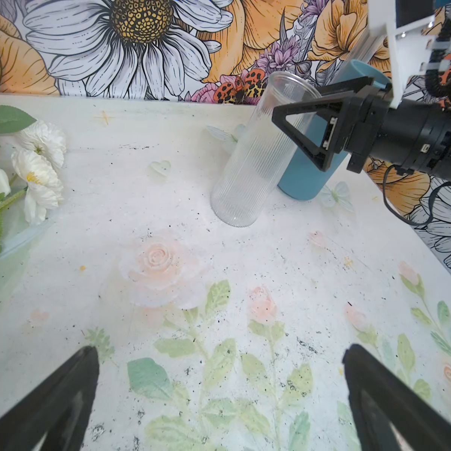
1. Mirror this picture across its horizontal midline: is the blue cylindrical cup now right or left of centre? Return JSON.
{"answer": "right"}
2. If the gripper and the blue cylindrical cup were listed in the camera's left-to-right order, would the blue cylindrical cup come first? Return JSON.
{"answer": "no"}
